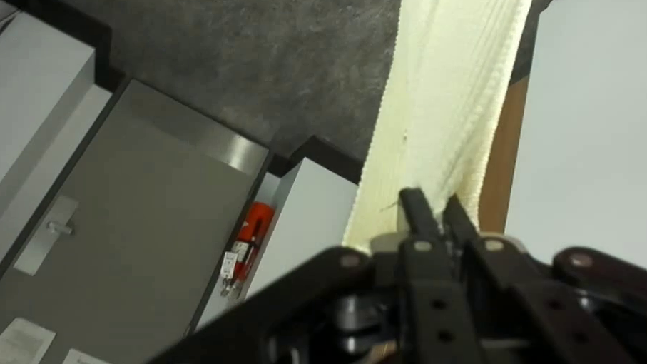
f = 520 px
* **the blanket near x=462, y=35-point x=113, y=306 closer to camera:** The blanket near x=462, y=35
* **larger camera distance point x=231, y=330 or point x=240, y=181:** Point x=240, y=181
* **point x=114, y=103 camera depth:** 3.1 meters
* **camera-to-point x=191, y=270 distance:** 3.0 meters
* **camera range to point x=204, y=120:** 3.3 meters
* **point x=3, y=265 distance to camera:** 2.6 meters
